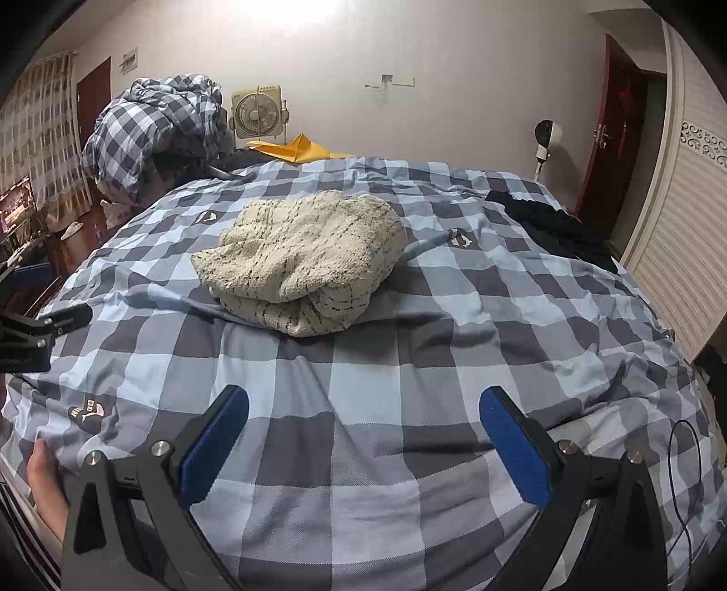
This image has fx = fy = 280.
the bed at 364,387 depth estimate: 22.6 centimetres
